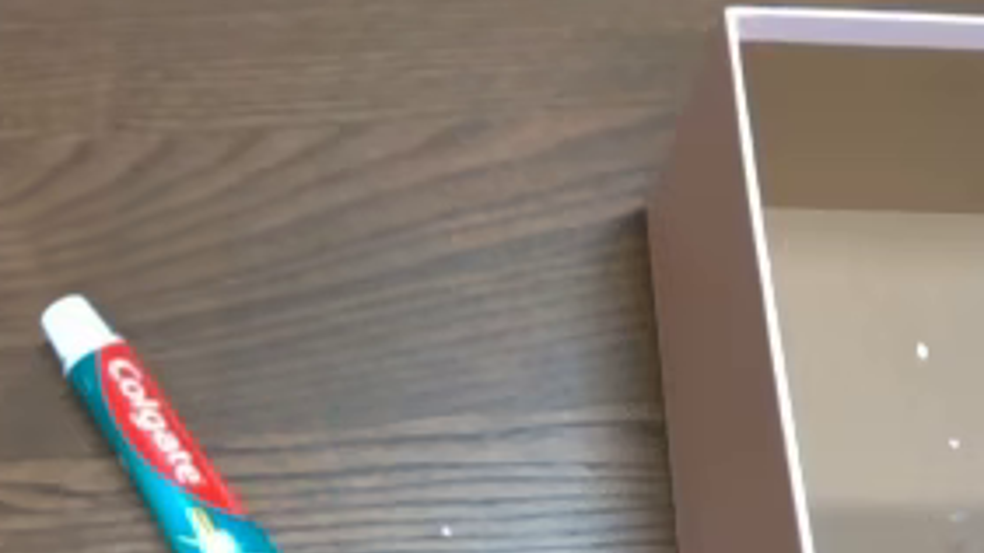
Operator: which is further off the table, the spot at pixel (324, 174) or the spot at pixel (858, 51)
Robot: spot at pixel (858, 51)
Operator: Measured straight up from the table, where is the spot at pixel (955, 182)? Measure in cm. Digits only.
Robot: 2.2
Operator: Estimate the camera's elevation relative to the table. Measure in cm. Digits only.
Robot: 34.3
